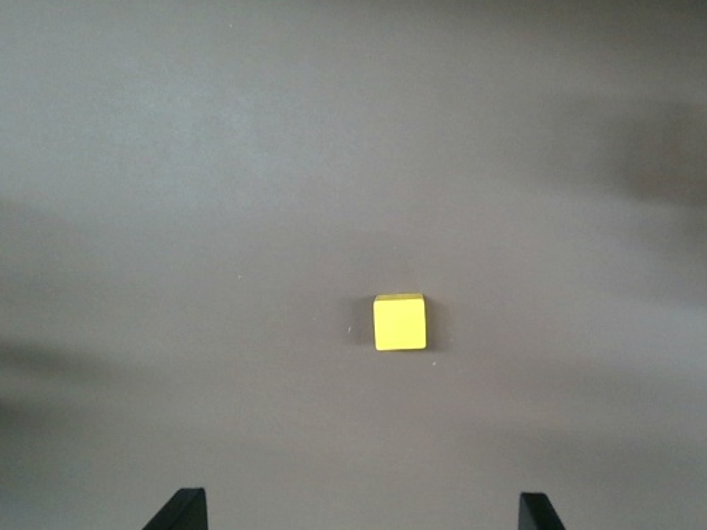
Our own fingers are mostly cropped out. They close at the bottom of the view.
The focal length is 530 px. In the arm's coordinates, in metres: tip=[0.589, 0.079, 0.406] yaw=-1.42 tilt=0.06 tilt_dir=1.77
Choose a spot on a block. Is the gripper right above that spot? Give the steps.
Block: at (400, 323)
Where the gripper would land: (410, 329)
Error right in the picture ≈ -0.010 m
Error up in the picture ≈ 0.006 m
Picture right, in the arm's axes = (cos(yaw), sin(yaw)) = (cos(-1.42), sin(-1.42)) = (0.150, -0.989)
Picture up, in the arm's axes = (-sin(yaw), cos(yaw)) = (0.989, 0.150)
Move = error right * picture right + error up * picture up = -0.010 * (0.150, -0.989) + 0.006 * (0.989, 0.150) = (0.004, 0.011) m
Goal = tip + move = (0.589, 0.079) + (0.004, 0.011) = (0.593, 0.090) m
Distance to move = sqrt(0.004^2 + 0.011^2) = 0.012 m
Lined up (within 0.02 m)? 0.012 < 0.02, so yes
